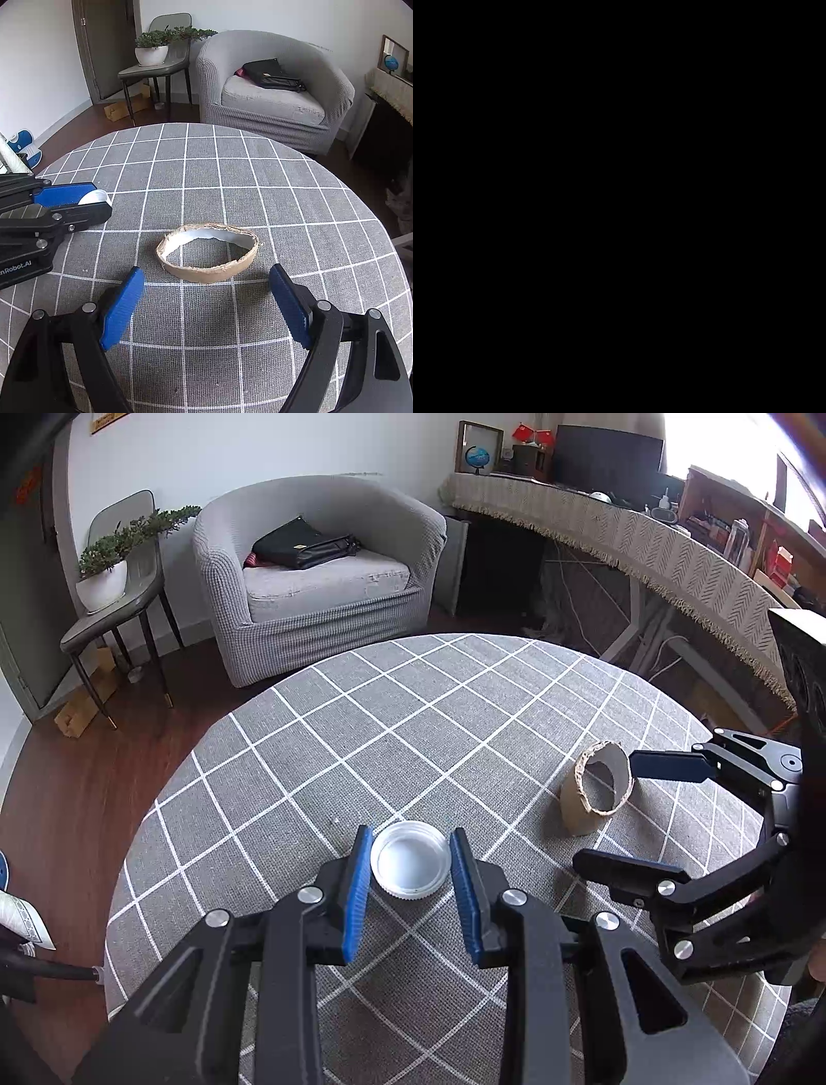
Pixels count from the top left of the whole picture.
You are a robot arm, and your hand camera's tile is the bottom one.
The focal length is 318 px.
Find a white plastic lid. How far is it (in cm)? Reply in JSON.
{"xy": [411, 865], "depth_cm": 11.5}
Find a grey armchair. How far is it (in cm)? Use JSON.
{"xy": [316, 574], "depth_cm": 75.4}
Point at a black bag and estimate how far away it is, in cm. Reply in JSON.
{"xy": [305, 551], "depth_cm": 78.1}
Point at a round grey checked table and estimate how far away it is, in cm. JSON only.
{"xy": [423, 723], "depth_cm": 17.8}
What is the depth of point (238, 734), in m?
0.16
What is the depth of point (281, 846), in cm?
12.5
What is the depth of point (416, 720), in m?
0.18
